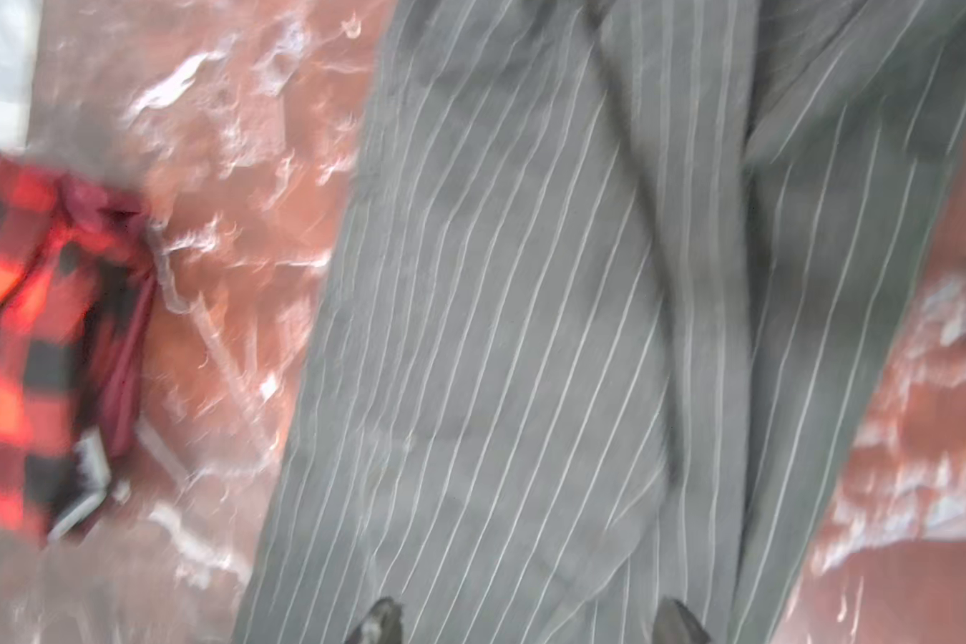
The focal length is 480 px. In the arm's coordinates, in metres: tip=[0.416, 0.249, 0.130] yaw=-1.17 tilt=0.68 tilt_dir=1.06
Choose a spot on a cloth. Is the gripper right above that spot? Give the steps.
Cloth: pixel (521, 322)
Going straight down, the gripper lands at: (634, 496)
Offset right in the image ~ -0.041 m
Offset up in the image ~ 0.064 m
Image right, in the arm's axes = (cos(yaw), sin(yaw)) = (cos(-1.17), sin(-1.17)) = (0.390, -0.921)
Image up, in the arm's axes = (-sin(yaw), cos(yaw)) = (0.921, 0.390)
Move = offset right * image right + offset up * image up = -0.041 * (0.390, -0.921) + 0.064 * (0.921, 0.390) = (0.043, 0.063) m
Target = tip + move = (0.416, 0.249) + (0.043, 0.063) = (0.459, 0.312) m
Distance to move = sqrt(0.043**2 + 0.063**2) = 0.076 m
Lined up (within 0.02 m)? 0.076 >= 0.02, so no
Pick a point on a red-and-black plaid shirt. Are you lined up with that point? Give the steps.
Red-and-black plaid shirt: pixel (10, 344)
Going straight down, the gripper lands at: (634, 496)
Offset right in the image ~ -0.398 m
Offset up in the image ~ 0.065 m
Image right, in the arm's axes = (cos(yaw), sin(yaw)) = (cos(-1.17), sin(-1.17)) = (0.390, -0.921)
Image up, in the arm's axes = (-sin(yaw), cos(yaw)) = (0.921, 0.390)
Move = offset right * image right + offset up * image up = -0.398 * (0.390, -0.921) + 0.065 * (0.921, 0.390) = (-0.095, 0.392) m
Target = tip + move = (0.416, 0.249) + (-0.095, 0.392) = (0.321, 0.641) m
Distance to move = sqrt((-0.095)**2 + 0.392**2) = 0.403 m
Lined up (within 0.02 m)? 0.403 >= 0.02, so no
